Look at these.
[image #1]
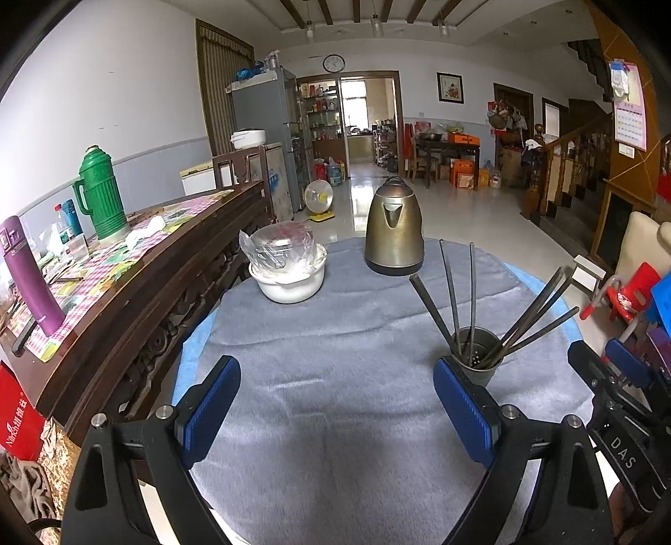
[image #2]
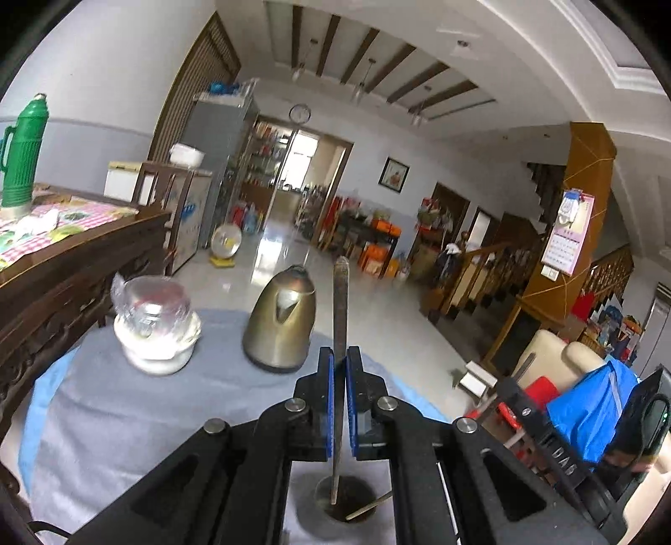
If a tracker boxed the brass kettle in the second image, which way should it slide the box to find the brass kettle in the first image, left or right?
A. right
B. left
A. right
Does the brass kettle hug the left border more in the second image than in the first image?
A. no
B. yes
B. yes
